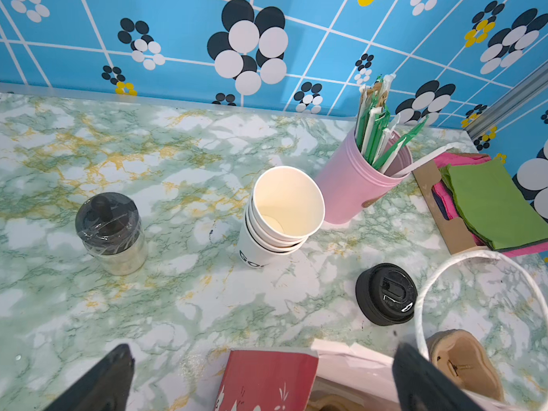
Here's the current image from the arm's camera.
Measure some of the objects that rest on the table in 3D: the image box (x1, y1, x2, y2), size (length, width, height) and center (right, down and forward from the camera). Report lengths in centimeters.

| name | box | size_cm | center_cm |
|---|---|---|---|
| black plastic lid | [356, 263, 418, 326] | [8.2, 8.0, 5.4] | [17.7, 14.0, 45.1] |

